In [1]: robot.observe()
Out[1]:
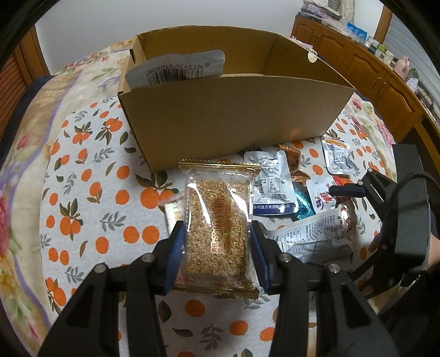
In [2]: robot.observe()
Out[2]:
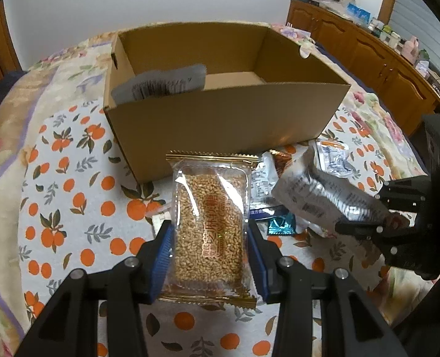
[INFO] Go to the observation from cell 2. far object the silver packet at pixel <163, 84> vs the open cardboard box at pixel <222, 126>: open cardboard box
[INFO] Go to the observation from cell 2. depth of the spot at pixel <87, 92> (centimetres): 35
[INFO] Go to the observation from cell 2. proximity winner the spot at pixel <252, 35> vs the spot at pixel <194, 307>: spot at pixel <194, 307>
